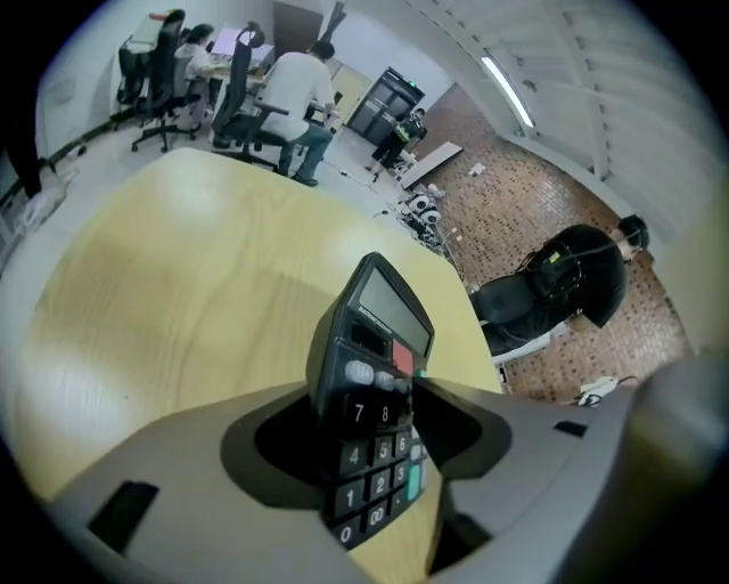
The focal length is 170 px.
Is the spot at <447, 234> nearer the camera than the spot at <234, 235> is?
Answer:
no
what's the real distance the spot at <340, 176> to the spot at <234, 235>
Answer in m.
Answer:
2.67m
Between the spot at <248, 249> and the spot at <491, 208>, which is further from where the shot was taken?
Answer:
the spot at <491, 208>
